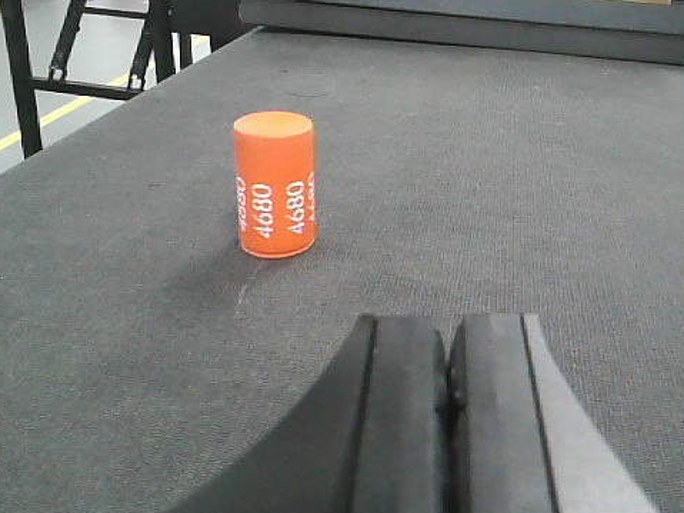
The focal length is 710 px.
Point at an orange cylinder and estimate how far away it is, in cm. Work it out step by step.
Pixel: (274, 140)
Edges: (273, 111), (278, 255)
Apparent size = √((278 − 273)² + (255 − 111)²) = 144 px
Physical size ≈ 8.6 cm
Depth = focal length × physical size ÷ apparent size = 710 × 8.6 ÷ 144 = 42.4 cm
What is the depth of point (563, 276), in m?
0.424
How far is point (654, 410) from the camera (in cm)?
32.1
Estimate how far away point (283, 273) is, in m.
0.406
